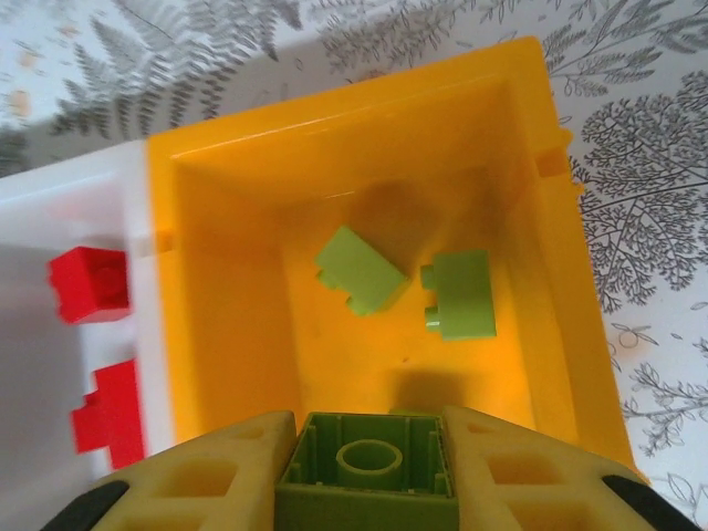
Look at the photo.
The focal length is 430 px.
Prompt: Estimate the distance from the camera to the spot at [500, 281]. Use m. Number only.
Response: 0.179

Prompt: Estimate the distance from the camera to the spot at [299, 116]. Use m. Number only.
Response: 0.124

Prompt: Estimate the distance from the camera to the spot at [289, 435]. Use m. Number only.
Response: 0.082

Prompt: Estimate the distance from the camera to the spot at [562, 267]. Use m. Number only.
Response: 0.107

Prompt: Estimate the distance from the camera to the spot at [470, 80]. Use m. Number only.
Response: 0.114

